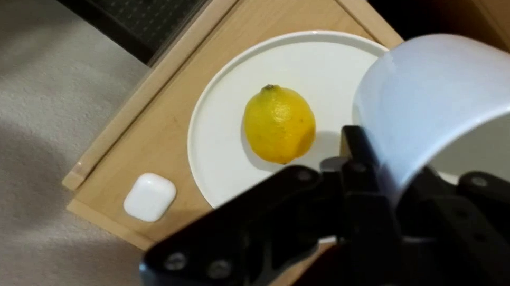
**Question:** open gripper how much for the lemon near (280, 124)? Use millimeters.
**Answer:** For the lemon near (280, 124), the width is 65mm.

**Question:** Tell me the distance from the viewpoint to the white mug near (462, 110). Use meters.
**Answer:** Looking through the camera, the white mug near (462, 110) is about 0.12m away.

